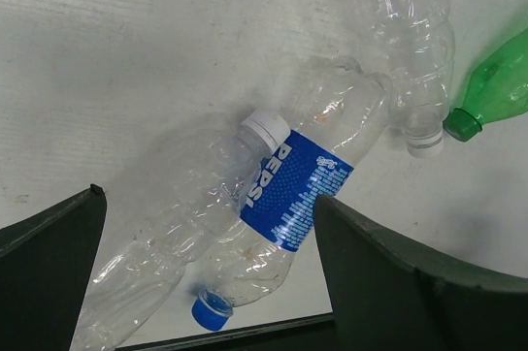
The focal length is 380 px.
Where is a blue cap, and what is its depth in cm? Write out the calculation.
Position in the image: (213, 309)
Opposite edges: (194, 303), (227, 319)
Apparent size = sqrt((227 - 194)**2 + (319 - 303)**2) = 37 px
True size ~ 2.9 cm
Distance from the camera = focal length * true size / apparent size = 380 * 2.9 / 37 = 29.8 cm
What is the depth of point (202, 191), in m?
0.289
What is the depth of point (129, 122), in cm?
25.6
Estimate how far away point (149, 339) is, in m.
0.329
